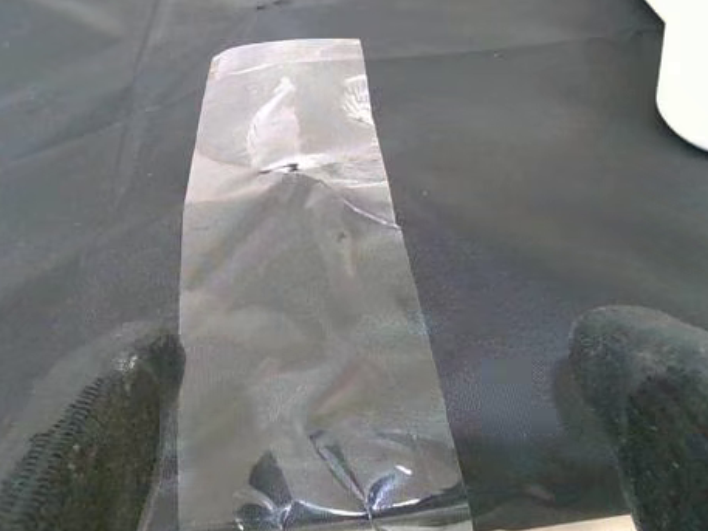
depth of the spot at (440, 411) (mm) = 135
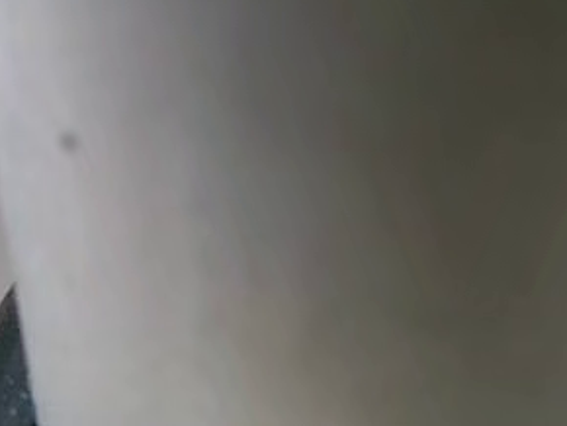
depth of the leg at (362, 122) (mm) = 45
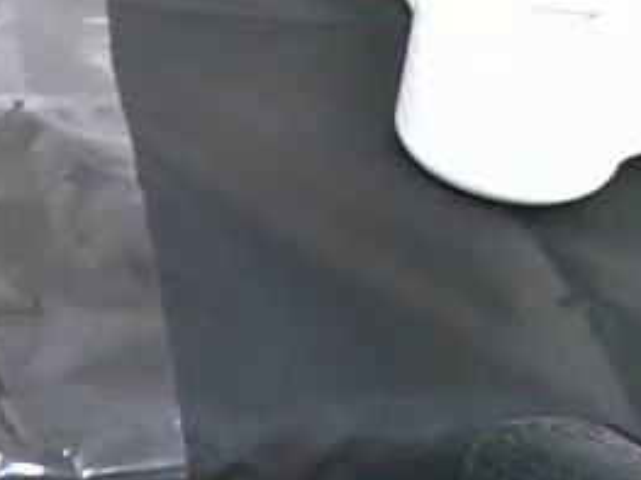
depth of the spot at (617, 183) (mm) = 272
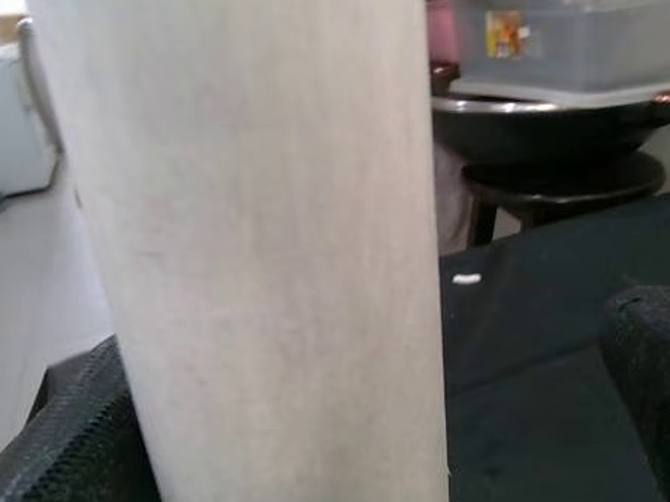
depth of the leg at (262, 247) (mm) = 52
